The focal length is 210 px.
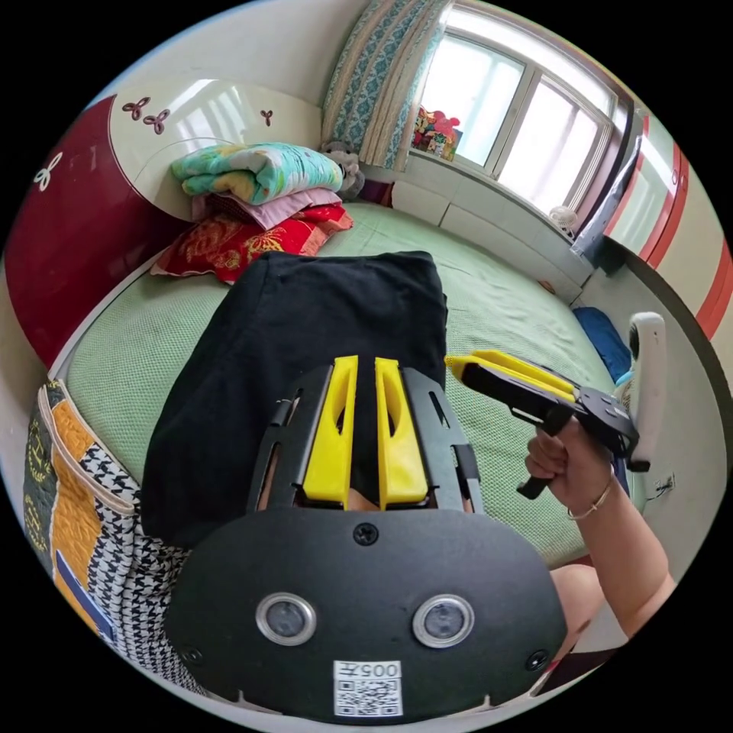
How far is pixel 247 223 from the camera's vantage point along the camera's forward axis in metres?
0.52

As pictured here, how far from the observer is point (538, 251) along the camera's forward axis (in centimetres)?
149.6

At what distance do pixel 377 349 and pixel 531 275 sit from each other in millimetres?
2286

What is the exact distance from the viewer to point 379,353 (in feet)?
1.06

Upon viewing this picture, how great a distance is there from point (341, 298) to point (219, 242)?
0.55 metres

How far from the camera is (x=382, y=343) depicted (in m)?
0.33

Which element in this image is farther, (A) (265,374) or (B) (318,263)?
(B) (318,263)

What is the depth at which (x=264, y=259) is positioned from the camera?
0.962ft

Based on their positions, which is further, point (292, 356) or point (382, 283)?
point (382, 283)

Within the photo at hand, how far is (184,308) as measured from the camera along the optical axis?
44.9 centimetres

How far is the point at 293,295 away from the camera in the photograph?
0.952 ft

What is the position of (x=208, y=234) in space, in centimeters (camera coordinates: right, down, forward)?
(-53.9, -45.4, 50.4)

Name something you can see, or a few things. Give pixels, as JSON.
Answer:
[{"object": "white sticker", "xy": [367, 687]}]

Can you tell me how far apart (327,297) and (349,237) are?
0.82m

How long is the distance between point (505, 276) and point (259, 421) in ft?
5.75

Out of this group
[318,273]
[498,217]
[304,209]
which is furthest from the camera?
[498,217]

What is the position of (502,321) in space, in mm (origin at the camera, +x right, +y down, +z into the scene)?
(573, -217, 825)

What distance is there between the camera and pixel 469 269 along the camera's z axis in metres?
1.14
